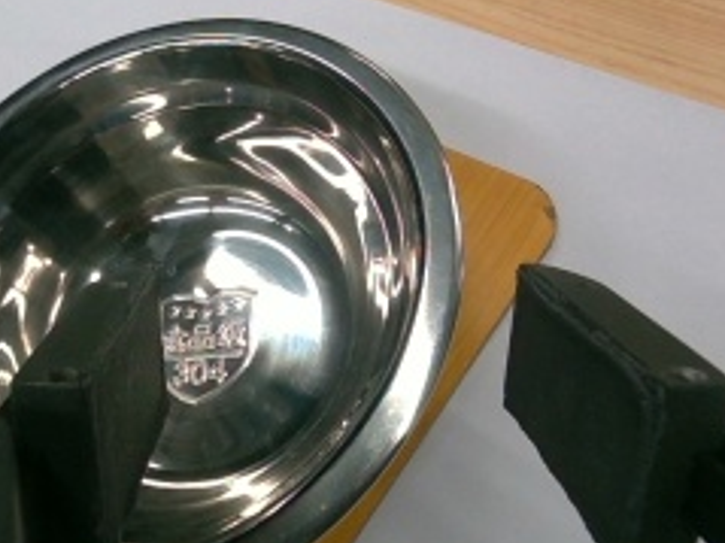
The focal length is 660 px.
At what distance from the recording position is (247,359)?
16.9cm

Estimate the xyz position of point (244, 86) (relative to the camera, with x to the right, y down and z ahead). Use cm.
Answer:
(-3.0, -4.6, 16.3)

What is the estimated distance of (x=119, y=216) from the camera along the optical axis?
179 mm

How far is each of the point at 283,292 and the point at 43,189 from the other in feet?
0.23

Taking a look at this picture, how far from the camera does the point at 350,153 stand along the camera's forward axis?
0.506 feet

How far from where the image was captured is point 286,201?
0.17m

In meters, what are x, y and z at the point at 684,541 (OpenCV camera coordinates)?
(0.035, 0.030, 0.076)

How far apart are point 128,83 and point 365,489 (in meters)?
0.12

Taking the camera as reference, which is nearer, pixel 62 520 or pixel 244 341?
pixel 62 520

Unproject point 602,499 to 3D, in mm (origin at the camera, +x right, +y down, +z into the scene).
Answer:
(28, 27, 81)

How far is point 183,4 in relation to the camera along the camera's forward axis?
0.25 metres

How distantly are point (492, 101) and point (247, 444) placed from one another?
120mm

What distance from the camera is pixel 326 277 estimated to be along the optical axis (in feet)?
0.56

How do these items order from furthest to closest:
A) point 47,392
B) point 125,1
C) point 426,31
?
1. point 125,1
2. point 426,31
3. point 47,392

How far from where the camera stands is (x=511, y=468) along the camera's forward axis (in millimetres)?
152

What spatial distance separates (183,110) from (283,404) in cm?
8.1

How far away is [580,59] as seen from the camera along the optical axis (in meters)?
0.23

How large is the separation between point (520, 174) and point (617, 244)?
0.03 meters

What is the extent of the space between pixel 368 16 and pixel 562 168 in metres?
0.09

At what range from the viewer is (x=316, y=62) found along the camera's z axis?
0.493 ft

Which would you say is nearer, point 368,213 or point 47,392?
point 47,392

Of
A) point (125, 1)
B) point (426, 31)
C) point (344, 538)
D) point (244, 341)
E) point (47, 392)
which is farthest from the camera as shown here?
point (125, 1)

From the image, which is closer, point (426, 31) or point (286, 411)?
point (286, 411)
